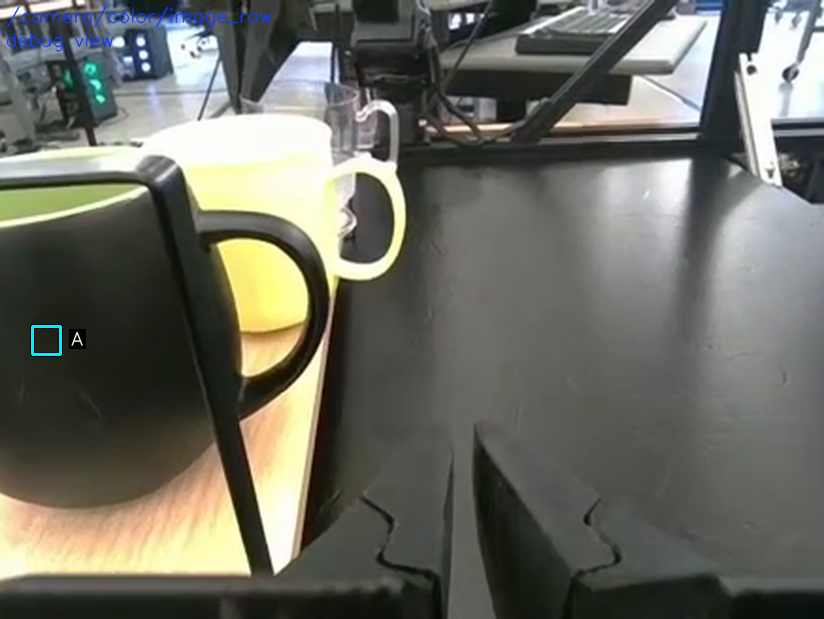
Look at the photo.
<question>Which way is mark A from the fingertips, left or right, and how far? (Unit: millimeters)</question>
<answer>Left: 106 mm.</answer>
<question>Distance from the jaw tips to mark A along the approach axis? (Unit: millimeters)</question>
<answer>~54 mm.</answer>
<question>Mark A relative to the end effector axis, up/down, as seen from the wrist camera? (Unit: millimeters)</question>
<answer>Up: 2 mm.</answer>
